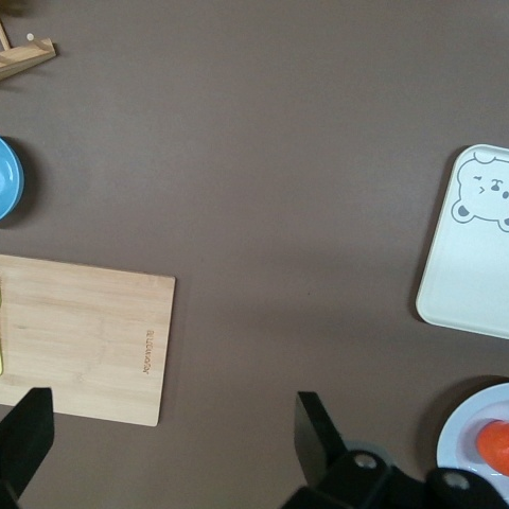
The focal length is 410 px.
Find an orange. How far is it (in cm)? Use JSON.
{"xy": [507, 445], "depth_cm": 59.1}
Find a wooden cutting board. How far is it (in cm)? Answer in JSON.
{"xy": [83, 328], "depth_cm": 62.1}
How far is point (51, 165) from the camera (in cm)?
60.2
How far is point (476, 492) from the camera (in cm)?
9.2
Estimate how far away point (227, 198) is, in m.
0.602
